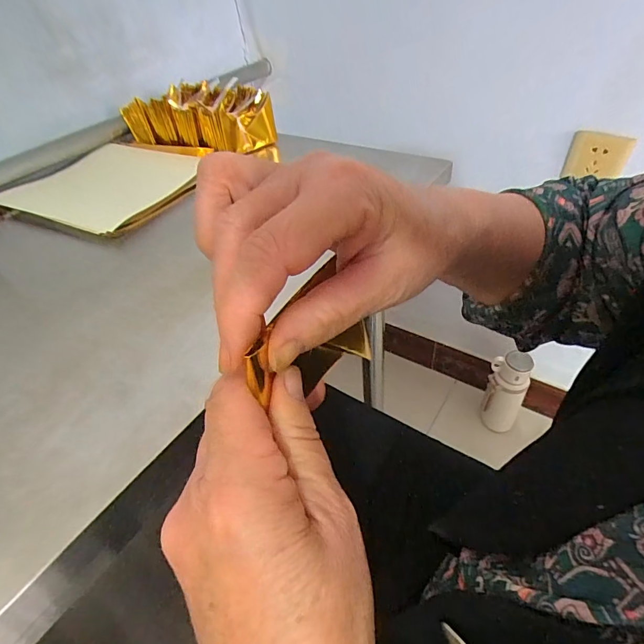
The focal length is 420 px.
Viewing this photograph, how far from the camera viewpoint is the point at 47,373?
36.7 cm

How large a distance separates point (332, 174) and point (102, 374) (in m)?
0.30

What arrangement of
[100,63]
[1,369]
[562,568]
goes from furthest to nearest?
[100,63] > [1,369] > [562,568]

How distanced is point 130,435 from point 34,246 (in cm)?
38.2

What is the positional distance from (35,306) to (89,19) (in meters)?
0.53

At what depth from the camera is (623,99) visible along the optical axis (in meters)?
0.62

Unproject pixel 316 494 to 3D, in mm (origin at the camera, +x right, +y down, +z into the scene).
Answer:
(-2, 63, 150)

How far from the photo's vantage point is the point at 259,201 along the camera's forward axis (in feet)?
0.54

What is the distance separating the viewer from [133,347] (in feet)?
1.23

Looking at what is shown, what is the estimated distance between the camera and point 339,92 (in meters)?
0.83

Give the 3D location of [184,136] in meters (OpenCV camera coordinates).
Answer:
(-0.218, -0.294, 0.657)

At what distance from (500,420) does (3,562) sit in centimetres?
104.8

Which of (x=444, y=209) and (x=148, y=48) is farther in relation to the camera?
(x=148, y=48)

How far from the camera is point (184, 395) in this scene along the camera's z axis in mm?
331

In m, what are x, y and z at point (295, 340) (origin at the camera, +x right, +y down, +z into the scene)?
(-0.010, 0.007, 0.158)

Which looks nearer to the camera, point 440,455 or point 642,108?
point 440,455

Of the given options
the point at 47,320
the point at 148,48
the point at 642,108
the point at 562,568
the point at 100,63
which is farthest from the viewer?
the point at 148,48

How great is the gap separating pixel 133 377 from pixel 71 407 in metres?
0.05

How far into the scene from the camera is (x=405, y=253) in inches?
6.80

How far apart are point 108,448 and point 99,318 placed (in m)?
0.16

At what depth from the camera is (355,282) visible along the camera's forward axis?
17.0cm

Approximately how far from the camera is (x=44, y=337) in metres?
0.41

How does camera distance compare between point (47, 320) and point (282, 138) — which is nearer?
point (47, 320)
